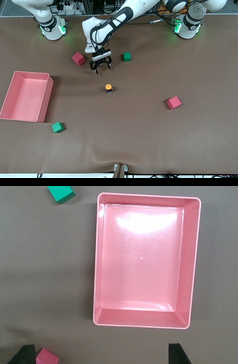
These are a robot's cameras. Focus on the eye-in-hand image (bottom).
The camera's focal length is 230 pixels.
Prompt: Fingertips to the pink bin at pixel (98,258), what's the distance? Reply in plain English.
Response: The gap between the jaw tips and the pink bin at pixel (98,258) is about 44.5 cm.

